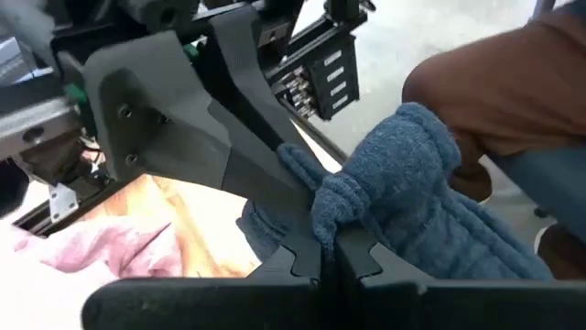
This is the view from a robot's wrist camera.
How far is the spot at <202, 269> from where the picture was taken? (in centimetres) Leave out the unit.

42.1

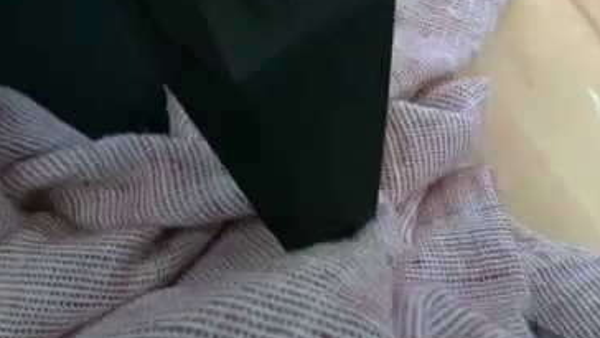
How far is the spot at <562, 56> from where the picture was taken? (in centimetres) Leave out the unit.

15.9

